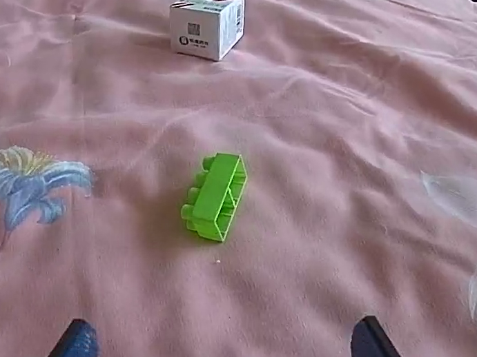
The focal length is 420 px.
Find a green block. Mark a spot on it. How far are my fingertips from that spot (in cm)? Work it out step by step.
Where the fingertips would meet: pixel (227, 327), depth ≈ 13.1 cm
Green block: pixel (209, 206), depth ≈ 21.5 cm
Forward = object depth - fingertip depth = 21.5 - 13.1 = 8.4 cm
Right of the fingertips ≈ -0.9 cm
Down from the fingertips ≈ -4.1 cm
Straight-line distance = sqrt(forward^2 + right^2 + down^2) = sqrt(8.4^2 + (-0.9)^2 + (-4.1)^2) = 9.4 cm
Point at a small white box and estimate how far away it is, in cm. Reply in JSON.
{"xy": [209, 16], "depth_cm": 29.5}
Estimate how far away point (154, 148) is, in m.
0.26
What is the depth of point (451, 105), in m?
0.29
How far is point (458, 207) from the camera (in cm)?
23.1
